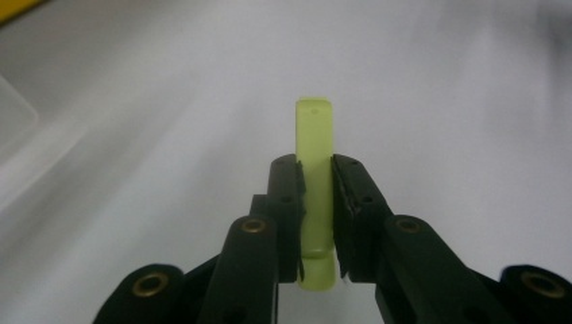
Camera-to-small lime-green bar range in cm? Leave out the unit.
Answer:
8.9
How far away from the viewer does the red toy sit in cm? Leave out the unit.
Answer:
red toy not found
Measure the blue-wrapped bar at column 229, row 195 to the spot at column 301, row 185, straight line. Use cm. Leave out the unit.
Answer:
no blue-wrapped bar visible
